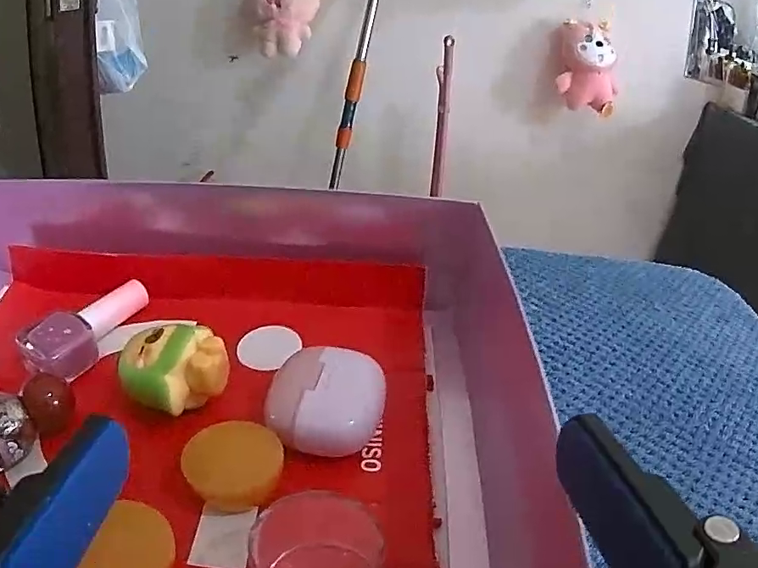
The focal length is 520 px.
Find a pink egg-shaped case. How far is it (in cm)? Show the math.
Pixel: (327, 398)
Opposite edges: (267, 394), (383, 409)
Span in the image = √((383 − 267)² + (409 − 394)²) = 117 px
Actual span ≈ 4.6 cm
Depth = focal length × actual span ÷ span in the image = 520 × 4.6 ÷ 117 = 20.4 cm
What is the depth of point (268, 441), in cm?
18.2
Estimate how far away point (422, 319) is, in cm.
26.9
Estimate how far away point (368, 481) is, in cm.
18.6
